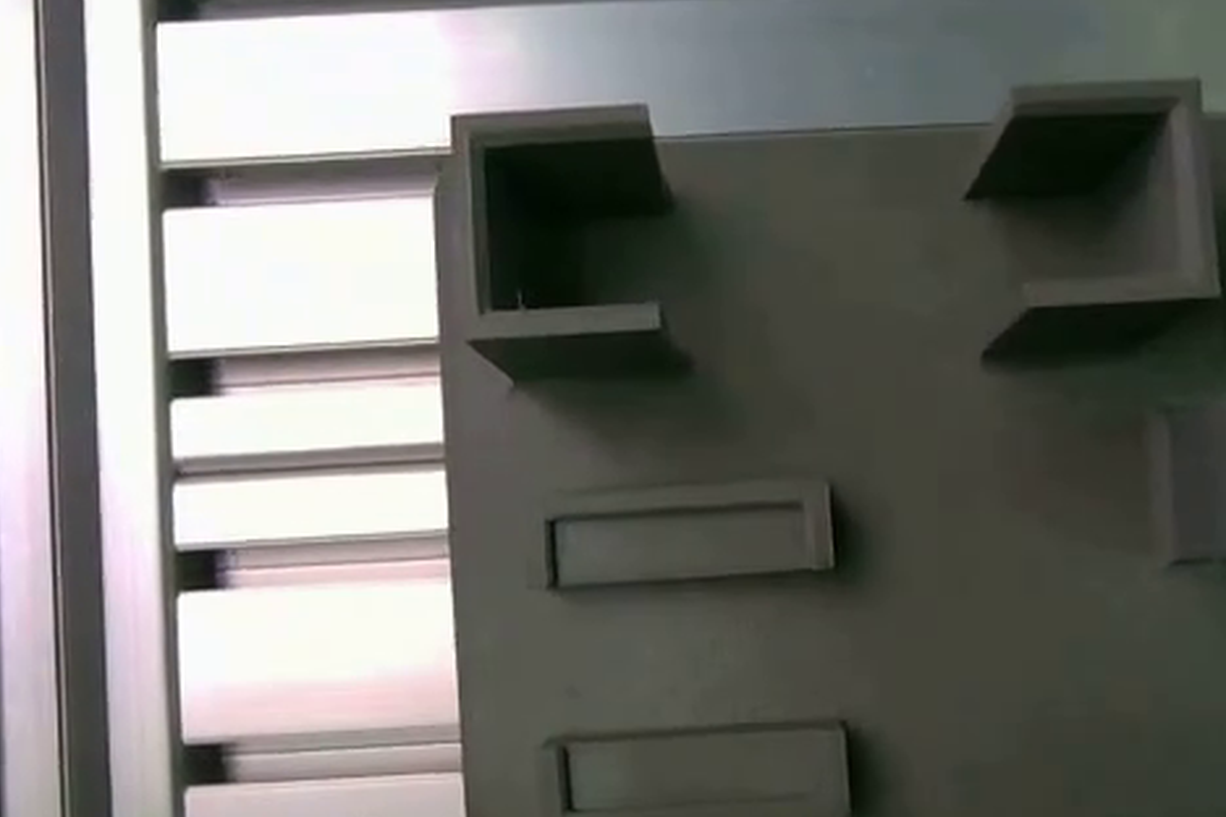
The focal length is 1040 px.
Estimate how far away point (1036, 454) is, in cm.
20.7
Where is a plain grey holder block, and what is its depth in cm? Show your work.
Location: (1104, 171)
Endpoints: (1077, 86), (1107, 352)
Size in the image = √((1107 − 1077)² + (352 − 86)²) = 268 px
Real size ≈ 5.0 cm
Distance from the camera = focal length × real size ÷ size in the image = 1040 × 5.0 ÷ 268 = 19.4 cm
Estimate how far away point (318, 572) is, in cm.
21.2
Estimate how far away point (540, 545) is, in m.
0.193
